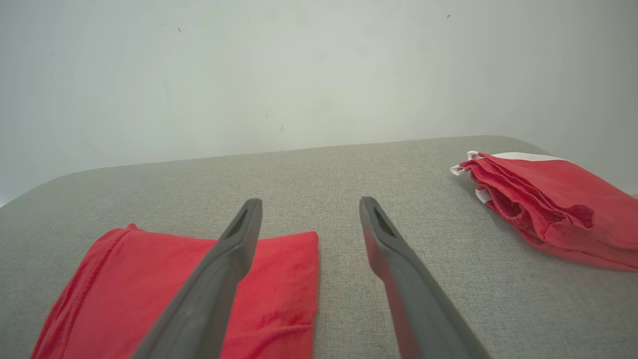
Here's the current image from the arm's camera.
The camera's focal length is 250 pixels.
Looking at the red garment at 149,289 and the spot at pixel 334,159, the camera sits closer to the red garment at 149,289.
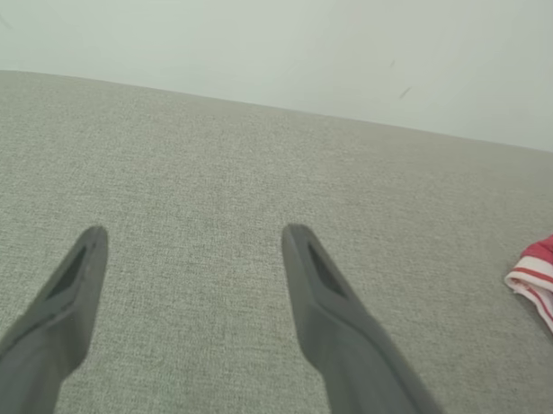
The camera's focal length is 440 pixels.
Looking at the spot at pixel 93,248 and the spot at pixel 495,213, the camera sits closer to the spot at pixel 93,248.
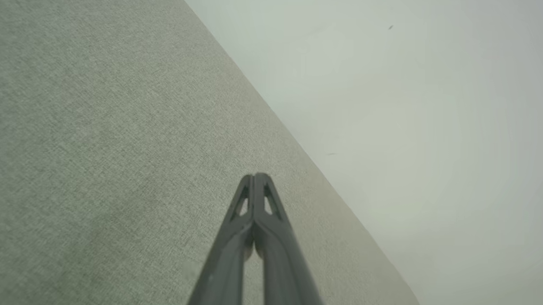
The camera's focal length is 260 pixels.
Looking at the spot at pixel 278,80 and the spot at pixel 132,243, the camera sits closer to the spot at pixel 132,243.
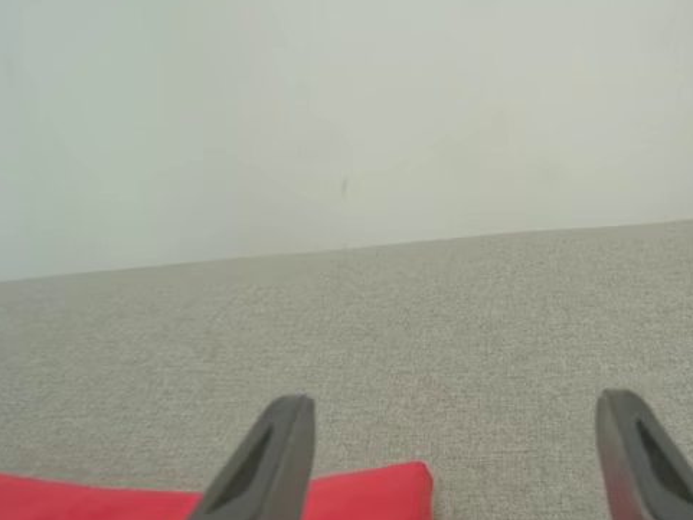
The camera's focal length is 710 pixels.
Looking at the spot at pixel 373,301 and the grey padded bench at 566,313, the camera sits closer to the grey padded bench at 566,313.
